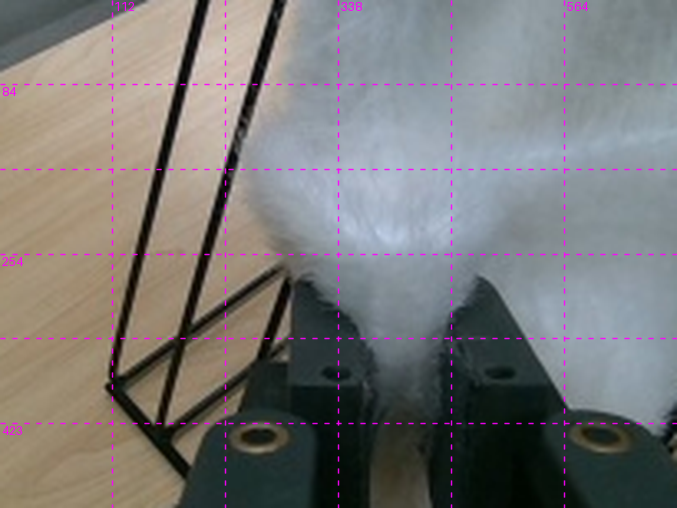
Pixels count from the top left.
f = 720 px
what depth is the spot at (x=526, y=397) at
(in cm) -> 7.3 cm.
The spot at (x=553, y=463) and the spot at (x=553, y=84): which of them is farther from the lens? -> The spot at (x=553, y=84).
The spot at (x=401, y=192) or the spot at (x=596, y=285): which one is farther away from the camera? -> The spot at (x=596, y=285).
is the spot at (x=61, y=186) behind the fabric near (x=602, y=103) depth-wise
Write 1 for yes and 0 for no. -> 1
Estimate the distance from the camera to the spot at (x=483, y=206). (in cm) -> 9.6 cm.
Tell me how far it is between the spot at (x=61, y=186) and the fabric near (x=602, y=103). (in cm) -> 29.2 cm.
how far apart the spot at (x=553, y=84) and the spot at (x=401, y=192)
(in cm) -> 2.9 cm.
